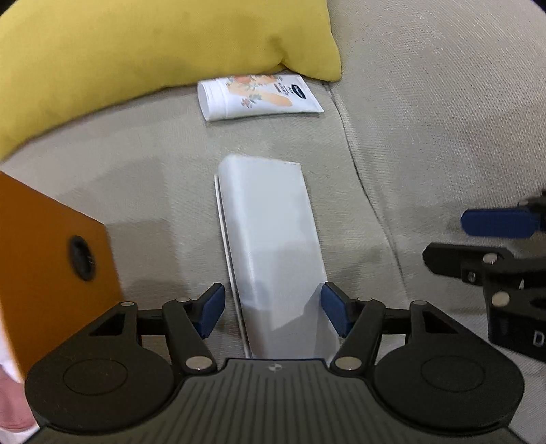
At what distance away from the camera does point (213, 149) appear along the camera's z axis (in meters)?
0.188

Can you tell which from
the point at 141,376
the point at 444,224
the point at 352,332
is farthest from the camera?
the point at 444,224

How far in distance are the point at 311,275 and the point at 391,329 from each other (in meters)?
0.069

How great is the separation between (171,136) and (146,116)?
0.036 metres

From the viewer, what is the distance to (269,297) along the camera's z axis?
0.445 ft

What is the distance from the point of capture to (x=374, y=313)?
0.087 m

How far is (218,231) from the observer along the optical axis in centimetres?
17.2

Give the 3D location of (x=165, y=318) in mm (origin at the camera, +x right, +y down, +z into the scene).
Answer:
(-41, 33, 82)

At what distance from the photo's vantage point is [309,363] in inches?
2.38

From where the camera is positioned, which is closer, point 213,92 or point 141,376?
point 141,376

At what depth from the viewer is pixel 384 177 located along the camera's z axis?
0.227 m

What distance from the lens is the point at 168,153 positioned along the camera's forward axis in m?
0.178

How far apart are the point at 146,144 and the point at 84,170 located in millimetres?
60

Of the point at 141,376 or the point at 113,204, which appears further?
the point at 113,204

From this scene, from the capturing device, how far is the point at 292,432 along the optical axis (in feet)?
0.125

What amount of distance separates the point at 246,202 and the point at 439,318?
11.8 cm

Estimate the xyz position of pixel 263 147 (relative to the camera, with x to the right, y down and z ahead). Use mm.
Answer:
(-11, -66, 202)

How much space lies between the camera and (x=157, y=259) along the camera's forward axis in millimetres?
159

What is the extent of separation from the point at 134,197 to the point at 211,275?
0.082m

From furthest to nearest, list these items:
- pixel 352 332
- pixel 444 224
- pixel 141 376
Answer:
pixel 444 224 → pixel 352 332 → pixel 141 376

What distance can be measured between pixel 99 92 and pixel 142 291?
0.176 meters

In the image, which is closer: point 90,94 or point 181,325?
point 181,325

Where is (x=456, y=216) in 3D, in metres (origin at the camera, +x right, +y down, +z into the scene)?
(0.149, -0.010, 0.172)
